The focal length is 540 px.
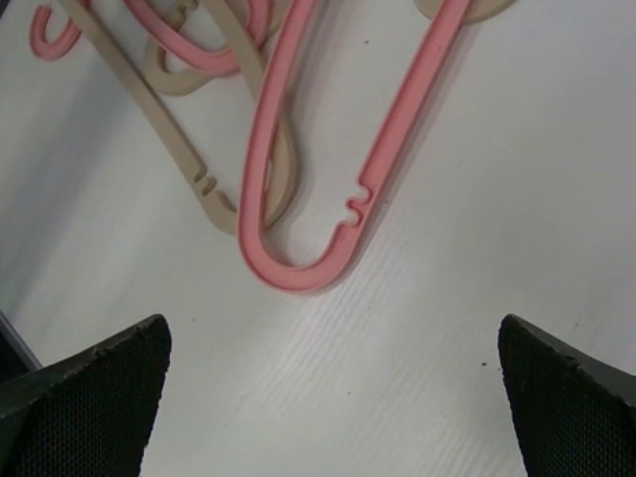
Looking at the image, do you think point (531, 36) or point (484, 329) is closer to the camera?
point (484, 329)

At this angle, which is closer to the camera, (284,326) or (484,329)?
(484,329)

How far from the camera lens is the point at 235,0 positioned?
0.396m

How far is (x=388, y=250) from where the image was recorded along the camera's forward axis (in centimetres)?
30.4

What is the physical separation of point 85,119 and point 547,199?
0.389m

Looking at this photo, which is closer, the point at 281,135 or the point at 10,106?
the point at 281,135

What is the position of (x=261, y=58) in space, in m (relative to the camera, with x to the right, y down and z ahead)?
(-0.039, -0.123, 0.373)

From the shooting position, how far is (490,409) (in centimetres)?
25.8

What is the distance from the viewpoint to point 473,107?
0.297 metres

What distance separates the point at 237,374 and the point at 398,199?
147mm

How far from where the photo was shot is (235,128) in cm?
38.6

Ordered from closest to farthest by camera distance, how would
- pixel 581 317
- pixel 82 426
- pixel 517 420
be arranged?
pixel 82 426 → pixel 517 420 → pixel 581 317

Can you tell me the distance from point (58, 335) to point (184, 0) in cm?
28.5

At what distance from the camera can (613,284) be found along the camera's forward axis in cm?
24.3

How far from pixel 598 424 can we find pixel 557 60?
0.241m

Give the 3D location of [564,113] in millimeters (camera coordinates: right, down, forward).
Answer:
(127, -65, 272)

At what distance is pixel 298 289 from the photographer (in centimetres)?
32.2

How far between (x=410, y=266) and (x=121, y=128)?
28.1 cm

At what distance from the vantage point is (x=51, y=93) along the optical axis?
1.679ft

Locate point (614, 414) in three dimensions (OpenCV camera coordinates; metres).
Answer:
(0.049, 0.029, 0.084)

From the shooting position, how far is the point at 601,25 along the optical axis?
0.893 ft

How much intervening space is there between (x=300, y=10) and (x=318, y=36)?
0.83 inches

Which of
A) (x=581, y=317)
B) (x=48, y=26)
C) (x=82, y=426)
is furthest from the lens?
(x=48, y=26)
